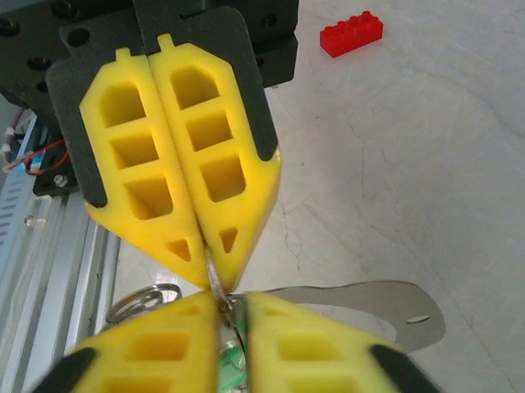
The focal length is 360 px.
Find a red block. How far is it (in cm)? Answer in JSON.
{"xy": [340, 38], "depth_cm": 40.2}
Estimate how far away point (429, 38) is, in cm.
39.8
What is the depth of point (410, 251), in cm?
26.4
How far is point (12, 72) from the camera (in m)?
0.108
